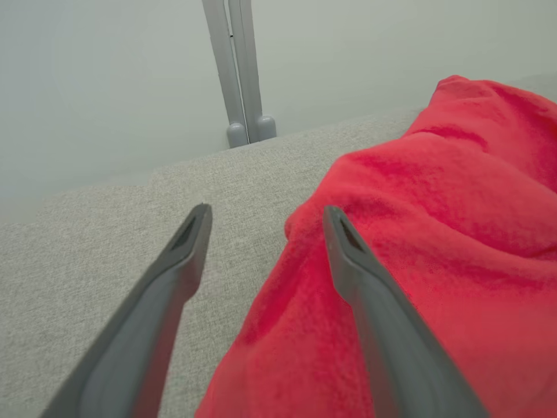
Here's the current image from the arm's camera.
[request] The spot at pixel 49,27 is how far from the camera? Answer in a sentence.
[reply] It's about 372 millimetres away.
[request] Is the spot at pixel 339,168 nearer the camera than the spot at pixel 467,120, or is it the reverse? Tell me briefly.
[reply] Looks like the spot at pixel 339,168.
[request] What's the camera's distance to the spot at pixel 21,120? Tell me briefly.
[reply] About 438 millimetres from the camera.
